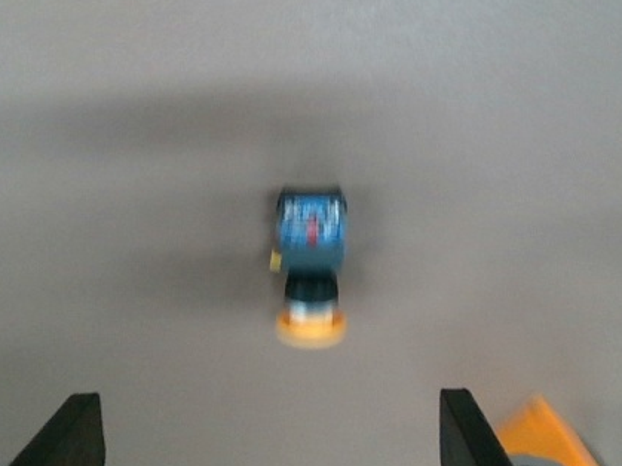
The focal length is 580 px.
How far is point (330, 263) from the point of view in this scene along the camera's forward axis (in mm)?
297

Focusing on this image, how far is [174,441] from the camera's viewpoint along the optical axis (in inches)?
14.05

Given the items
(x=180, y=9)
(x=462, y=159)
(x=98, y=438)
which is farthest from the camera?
(x=462, y=159)

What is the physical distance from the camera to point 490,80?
29.0 cm

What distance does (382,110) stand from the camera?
0.295 meters

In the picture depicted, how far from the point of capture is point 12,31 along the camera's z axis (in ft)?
0.923

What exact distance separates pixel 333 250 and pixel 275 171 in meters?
0.053

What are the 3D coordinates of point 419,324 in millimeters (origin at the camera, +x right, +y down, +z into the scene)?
(62, 52, 333)

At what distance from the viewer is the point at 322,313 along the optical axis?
0.300 meters

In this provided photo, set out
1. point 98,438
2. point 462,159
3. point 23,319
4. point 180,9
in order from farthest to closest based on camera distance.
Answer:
point 23,319 → point 462,159 → point 180,9 → point 98,438

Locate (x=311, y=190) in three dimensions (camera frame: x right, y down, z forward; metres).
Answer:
(0.000, -0.023, 0.306)

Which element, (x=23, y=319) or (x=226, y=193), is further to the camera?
(x=23, y=319)

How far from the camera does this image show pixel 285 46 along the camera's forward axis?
284mm

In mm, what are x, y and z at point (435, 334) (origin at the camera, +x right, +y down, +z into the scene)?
(72, 58, 335)

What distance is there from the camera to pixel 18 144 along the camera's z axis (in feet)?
0.983

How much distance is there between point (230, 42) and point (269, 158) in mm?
62

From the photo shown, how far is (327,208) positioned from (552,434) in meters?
0.179

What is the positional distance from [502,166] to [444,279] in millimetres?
70

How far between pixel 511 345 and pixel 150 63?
25.4cm

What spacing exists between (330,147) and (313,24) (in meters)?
0.063

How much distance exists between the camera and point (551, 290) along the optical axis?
1.074 feet

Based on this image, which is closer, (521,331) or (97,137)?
(97,137)

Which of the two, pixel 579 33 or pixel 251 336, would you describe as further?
pixel 251 336
